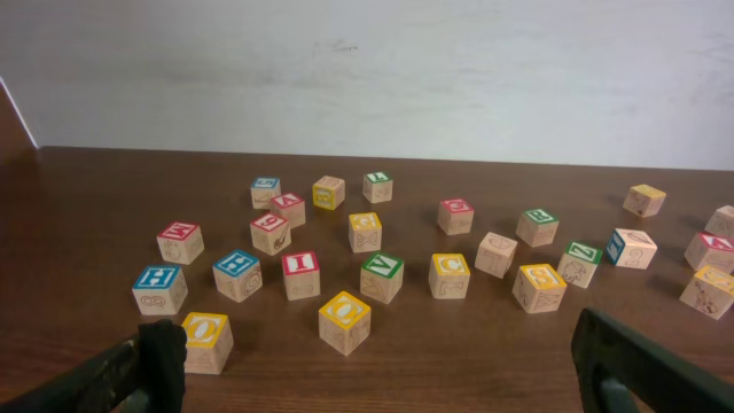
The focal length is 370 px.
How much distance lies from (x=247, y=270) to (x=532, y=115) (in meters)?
0.502

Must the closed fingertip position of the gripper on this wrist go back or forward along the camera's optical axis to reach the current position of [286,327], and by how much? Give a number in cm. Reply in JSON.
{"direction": "forward", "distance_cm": 21.5}

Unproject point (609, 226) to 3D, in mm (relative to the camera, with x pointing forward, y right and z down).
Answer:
(470, 309, 25)

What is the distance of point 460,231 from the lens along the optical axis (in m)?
0.447

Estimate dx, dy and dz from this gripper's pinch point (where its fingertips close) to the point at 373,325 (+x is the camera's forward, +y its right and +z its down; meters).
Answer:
(0.221, 0.006, 0.067)

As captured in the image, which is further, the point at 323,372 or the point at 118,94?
the point at 118,94

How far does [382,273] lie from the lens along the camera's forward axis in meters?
0.331

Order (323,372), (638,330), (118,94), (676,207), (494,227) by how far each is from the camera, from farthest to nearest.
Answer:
(118,94) > (676,207) > (494,227) > (638,330) > (323,372)

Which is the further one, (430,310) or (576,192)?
(576,192)

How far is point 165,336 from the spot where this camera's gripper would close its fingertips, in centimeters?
4.6

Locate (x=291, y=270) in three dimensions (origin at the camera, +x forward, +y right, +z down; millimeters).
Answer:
(335, -68, 57)

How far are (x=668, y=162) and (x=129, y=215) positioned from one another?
0.834 m

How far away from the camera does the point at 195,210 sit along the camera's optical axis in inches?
18.76

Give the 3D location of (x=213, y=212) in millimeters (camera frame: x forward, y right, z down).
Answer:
(472, -194, 7)

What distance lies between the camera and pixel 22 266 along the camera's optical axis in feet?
1.230

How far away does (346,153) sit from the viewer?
641 millimetres

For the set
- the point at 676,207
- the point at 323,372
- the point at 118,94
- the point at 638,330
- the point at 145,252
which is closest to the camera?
the point at 323,372

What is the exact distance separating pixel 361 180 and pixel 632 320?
0.365 metres

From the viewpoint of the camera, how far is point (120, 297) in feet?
1.118

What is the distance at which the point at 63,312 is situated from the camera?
0.323 m

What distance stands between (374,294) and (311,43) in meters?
0.399

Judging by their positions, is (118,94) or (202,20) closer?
(202,20)

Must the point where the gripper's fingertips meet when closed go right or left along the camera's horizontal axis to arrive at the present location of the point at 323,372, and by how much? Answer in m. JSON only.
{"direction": "left", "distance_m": 0.031}

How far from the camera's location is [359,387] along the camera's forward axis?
0.874 ft

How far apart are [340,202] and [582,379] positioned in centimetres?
42.3

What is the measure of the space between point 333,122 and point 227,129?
180 millimetres

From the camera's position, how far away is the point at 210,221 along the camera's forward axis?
1.486 feet
